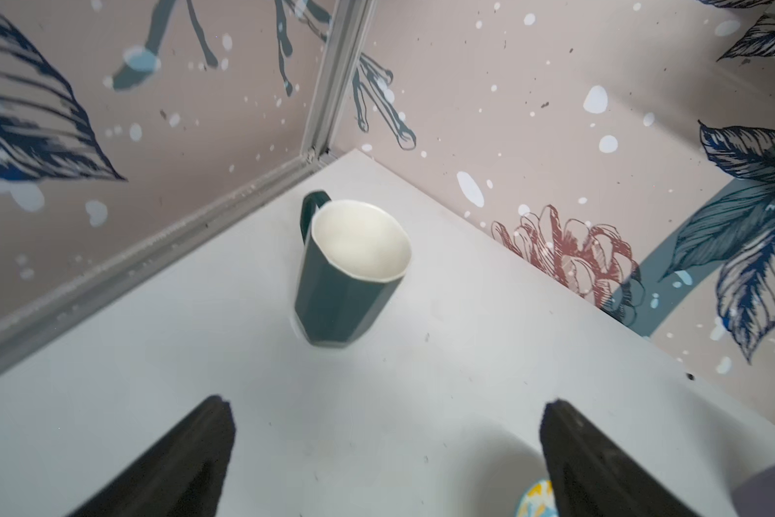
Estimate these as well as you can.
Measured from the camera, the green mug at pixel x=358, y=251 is 0.291 m away.
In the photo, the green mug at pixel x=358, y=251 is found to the left of the gripper.
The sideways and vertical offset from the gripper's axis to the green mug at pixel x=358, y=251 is 0.028 m to the left and 0.062 m down.
